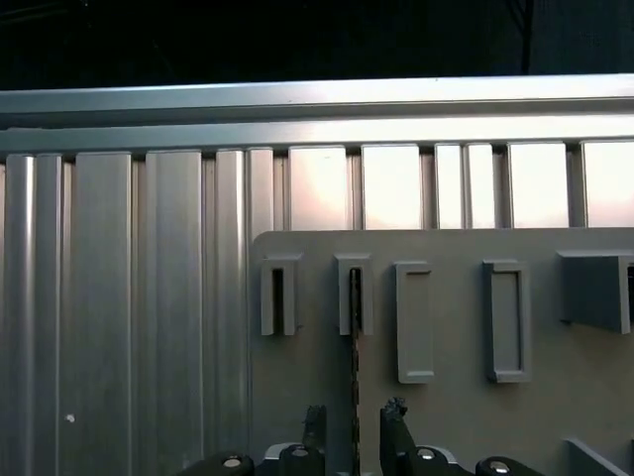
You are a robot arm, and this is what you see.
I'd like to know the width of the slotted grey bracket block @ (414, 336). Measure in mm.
18 millimetres.
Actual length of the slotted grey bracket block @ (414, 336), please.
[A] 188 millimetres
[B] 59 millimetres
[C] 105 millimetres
B
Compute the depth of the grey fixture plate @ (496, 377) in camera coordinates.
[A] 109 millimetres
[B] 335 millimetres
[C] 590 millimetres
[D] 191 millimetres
D
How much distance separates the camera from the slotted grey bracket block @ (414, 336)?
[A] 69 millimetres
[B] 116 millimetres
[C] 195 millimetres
C
